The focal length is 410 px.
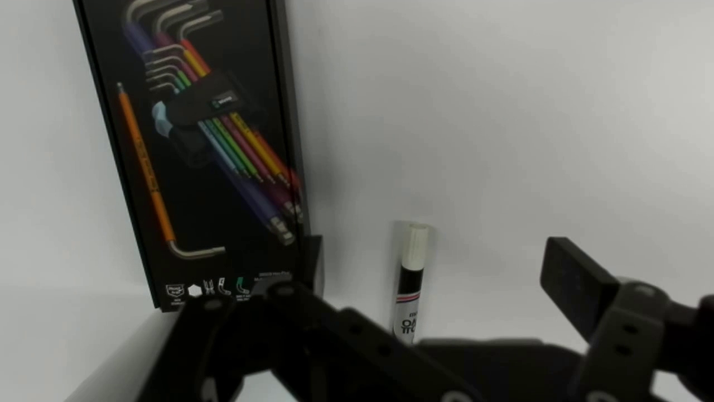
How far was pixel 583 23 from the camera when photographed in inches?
9.00

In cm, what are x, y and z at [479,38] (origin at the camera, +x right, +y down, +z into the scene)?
(6.8, -9.3, 23.1)

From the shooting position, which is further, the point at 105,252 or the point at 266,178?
the point at 105,252

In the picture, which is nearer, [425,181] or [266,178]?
[266,178]

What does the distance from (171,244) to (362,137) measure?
12.8 cm

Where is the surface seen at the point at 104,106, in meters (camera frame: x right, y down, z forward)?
(-0.132, -0.050, 0.213)

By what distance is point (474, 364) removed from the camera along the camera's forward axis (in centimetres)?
9.0

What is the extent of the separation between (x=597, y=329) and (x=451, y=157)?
17.0 cm

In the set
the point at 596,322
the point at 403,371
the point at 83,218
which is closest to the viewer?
the point at 403,371

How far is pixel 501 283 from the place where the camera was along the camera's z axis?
28.2 cm

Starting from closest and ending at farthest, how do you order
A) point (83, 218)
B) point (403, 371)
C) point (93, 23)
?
point (403, 371)
point (93, 23)
point (83, 218)

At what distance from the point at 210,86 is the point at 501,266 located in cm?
21.2

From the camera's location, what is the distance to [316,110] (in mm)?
244

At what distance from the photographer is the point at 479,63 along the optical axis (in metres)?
0.236

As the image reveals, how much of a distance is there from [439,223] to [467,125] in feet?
0.212

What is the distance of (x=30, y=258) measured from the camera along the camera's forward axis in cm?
27.5

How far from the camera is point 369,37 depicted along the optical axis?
9.11 inches

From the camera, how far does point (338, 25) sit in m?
0.229

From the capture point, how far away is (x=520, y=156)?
0.253 metres

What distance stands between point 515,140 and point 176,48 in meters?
0.195

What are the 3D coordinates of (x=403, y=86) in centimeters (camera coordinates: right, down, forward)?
(2.6, -6.8, 24.0)

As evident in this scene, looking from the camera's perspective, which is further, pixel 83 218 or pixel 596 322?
pixel 83 218

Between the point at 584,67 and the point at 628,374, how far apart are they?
0.687 ft
